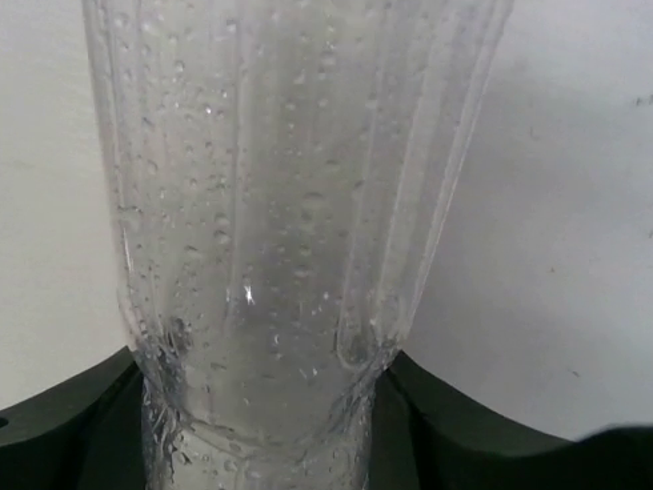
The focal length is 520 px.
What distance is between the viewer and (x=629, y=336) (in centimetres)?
18.0

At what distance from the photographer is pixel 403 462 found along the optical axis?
0.288 feet

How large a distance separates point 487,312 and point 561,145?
5.8 cm

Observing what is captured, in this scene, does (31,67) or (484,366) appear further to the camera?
(484,366)

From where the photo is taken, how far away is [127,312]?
7.34 inches

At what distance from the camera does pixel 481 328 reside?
0.181 metres

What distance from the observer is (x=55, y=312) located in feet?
0.616

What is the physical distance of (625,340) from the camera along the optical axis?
0.592ft

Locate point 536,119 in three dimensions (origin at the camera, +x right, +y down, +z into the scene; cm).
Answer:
(6.0, -3.6, 15.6)

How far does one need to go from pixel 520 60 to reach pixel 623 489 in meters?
0.136

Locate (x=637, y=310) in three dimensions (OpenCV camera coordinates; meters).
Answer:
(0.102, 0.022, 0.176)

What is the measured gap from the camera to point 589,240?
0.168 m

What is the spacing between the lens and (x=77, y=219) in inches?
6.84

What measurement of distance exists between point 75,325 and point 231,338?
0.092m

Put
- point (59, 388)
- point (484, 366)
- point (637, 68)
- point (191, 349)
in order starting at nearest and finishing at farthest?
point (59, 388) → point (191, 349) → point (637, 68) → point (484, 366)

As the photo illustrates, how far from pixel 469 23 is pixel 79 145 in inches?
4.84

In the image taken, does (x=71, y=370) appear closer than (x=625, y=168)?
No

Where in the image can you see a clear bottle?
[291, 212]
